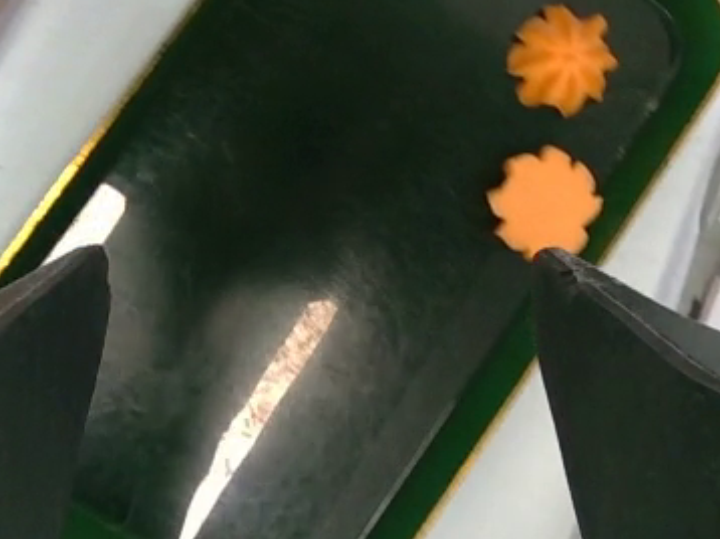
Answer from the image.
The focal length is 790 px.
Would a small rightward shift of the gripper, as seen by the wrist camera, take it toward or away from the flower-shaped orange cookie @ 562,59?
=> toward
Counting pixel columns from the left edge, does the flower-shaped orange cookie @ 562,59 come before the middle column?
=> no
